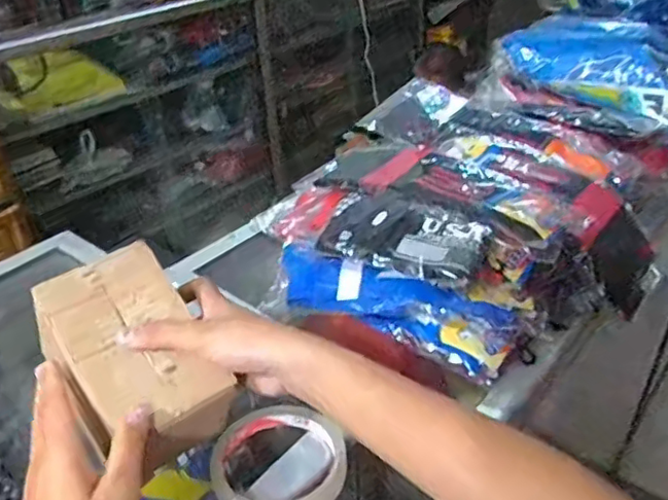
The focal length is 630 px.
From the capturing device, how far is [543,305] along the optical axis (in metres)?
0.616

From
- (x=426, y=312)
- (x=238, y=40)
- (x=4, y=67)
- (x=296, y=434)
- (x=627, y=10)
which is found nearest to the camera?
(x=296, y=434)

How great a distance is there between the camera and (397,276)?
55.9cm

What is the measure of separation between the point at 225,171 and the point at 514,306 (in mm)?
1787

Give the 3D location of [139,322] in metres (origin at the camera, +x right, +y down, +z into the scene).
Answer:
(-0.131, 0.048, 0.422)

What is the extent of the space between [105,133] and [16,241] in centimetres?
45.2

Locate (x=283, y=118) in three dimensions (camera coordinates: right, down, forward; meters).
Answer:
(-0.186, -0.481, 2.285)

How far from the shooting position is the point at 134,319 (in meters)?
0.423

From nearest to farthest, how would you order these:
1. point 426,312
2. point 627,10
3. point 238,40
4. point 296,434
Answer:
1. point 296,434
2. point 426,312
3. point 627,10
4. point 238,40

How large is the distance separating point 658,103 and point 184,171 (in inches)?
63.24

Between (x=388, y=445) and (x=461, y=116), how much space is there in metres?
0.476

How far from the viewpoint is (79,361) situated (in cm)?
39.9

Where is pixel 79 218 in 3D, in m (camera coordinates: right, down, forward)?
(-0.756, -0.095, 1.850)

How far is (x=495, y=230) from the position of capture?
22.14 inches

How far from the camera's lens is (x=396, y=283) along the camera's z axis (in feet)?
1.849

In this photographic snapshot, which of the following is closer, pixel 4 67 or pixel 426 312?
pixel 426 312

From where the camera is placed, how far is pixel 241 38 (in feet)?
6.892

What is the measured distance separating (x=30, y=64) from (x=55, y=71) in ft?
0.213

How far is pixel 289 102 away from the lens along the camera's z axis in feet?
7.485

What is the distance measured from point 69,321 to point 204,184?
180.0 cm

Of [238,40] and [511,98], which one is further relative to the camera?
[238,40]

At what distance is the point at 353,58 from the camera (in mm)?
2384
